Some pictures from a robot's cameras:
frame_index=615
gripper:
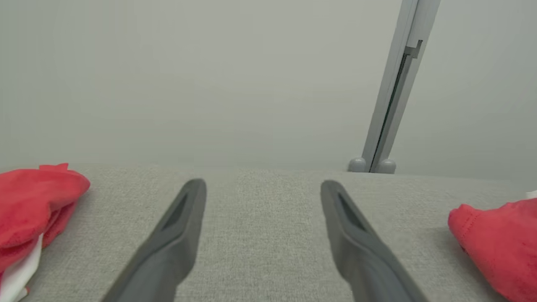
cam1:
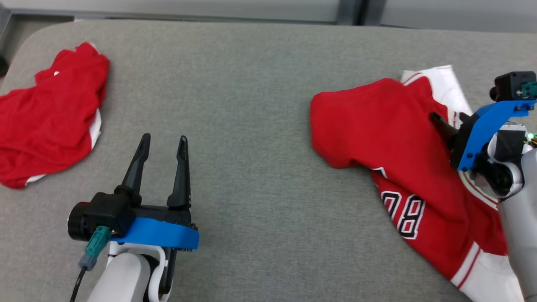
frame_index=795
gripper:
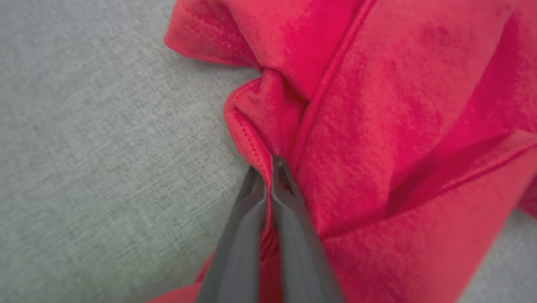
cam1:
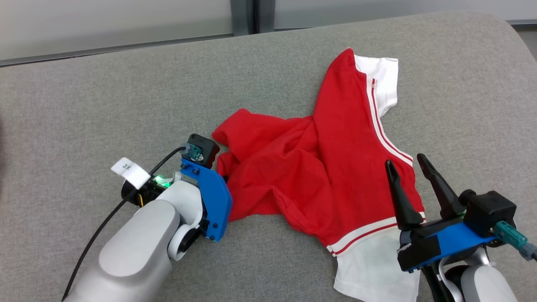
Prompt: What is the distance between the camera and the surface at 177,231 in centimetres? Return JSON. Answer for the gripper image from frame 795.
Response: {"result_cm": 8.6}

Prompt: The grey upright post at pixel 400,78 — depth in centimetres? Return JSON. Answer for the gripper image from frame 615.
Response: {"result_cm": 63.5}

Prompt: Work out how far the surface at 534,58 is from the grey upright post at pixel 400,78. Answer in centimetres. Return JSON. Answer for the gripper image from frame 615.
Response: {"result_cm": 27.0}

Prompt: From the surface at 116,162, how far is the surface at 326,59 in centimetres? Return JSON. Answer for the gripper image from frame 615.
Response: {"result_cm": 52.5}

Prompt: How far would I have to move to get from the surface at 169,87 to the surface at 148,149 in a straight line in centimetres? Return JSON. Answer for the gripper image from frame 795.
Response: {"result_cm": 2.8}

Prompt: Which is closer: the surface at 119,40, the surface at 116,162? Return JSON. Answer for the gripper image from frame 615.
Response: {"result": "surface at 119,40"}

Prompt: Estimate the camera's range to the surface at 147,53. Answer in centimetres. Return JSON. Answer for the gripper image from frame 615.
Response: {"result_cm": 60.0}

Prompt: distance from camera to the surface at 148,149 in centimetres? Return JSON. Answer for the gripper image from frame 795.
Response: {"result_cm": 9.2}

